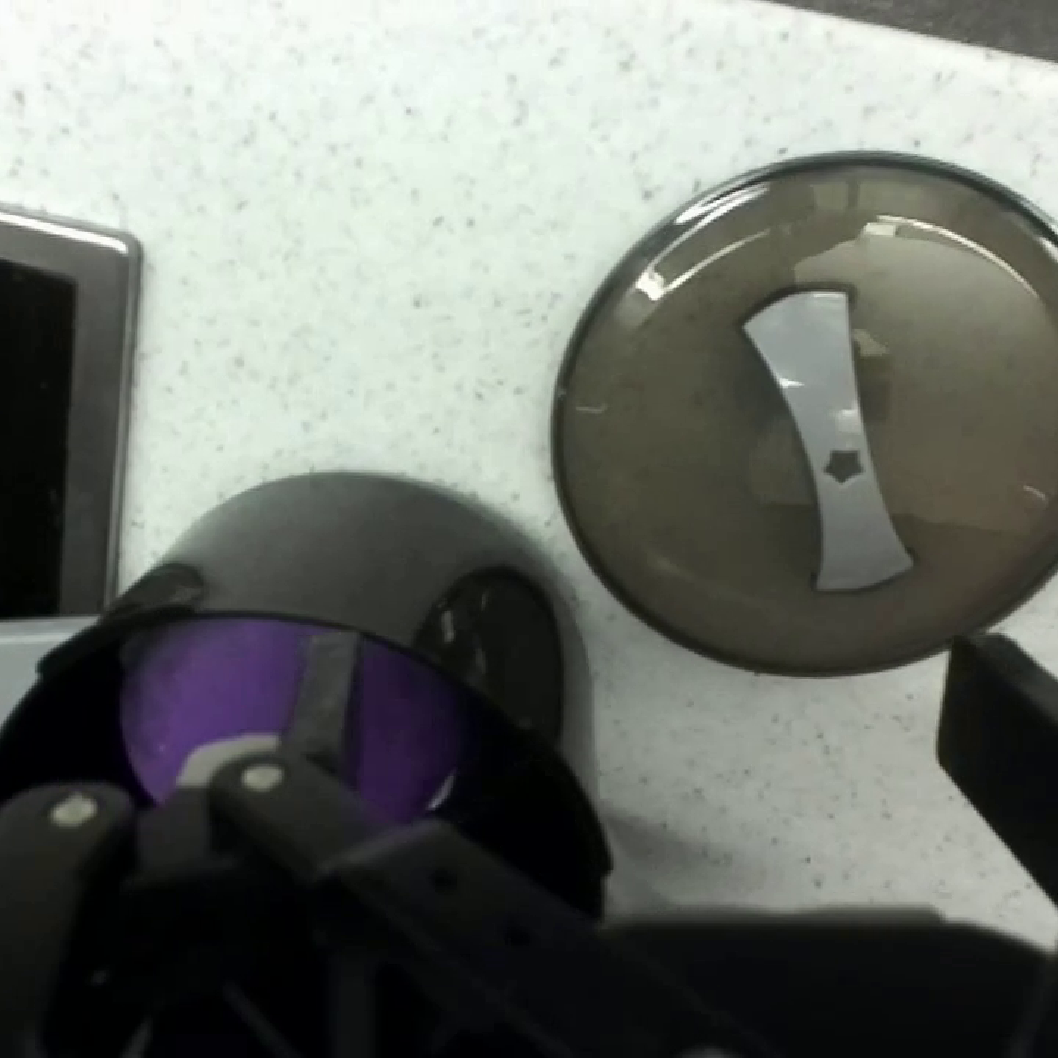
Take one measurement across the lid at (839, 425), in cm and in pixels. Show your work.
Physical span ≈ 10.8 cm
Opposite edges: (839, 156), (839, 672)
Apparent span = 672 - 156 = 516 px
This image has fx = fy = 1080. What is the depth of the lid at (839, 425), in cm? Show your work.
Depth = focal length · physical span / apparent span = 1080 · 10.8 / 516 = 22.6 cm
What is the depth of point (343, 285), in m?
0.228
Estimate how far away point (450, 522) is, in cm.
22.2
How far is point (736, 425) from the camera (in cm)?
22.0
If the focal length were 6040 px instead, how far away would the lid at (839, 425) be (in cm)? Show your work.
Depth = focal length · physical span / apparent span = 6040 · 10.8 / 516 = 126.4 cm
